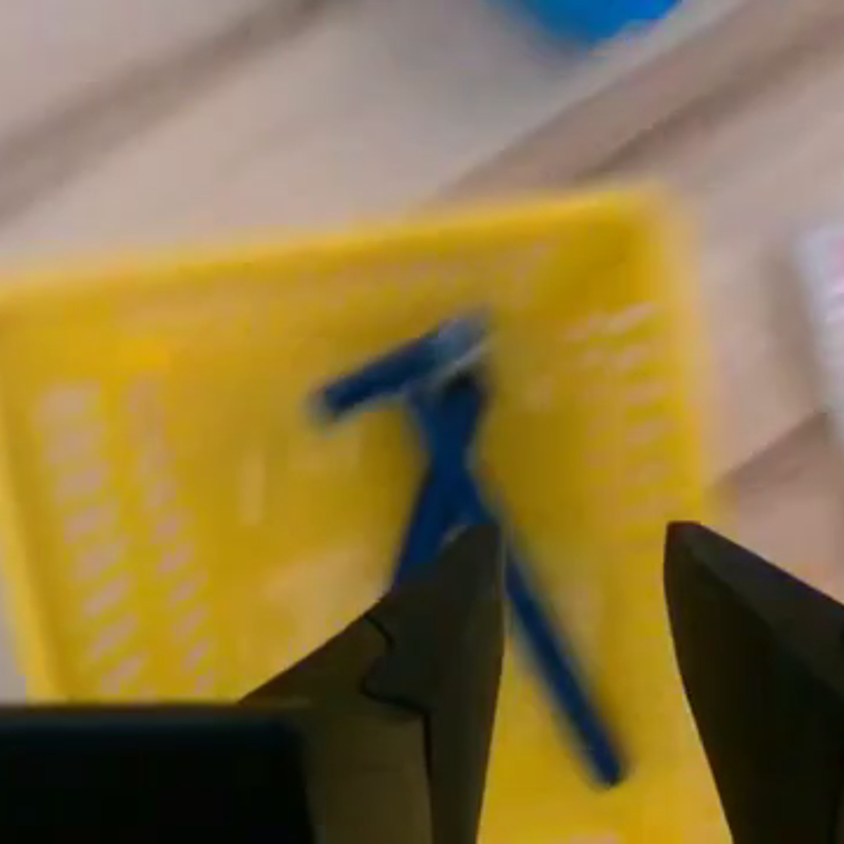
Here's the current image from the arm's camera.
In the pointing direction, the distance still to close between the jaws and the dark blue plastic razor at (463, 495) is 5.9 centimeters.
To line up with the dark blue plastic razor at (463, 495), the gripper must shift left.
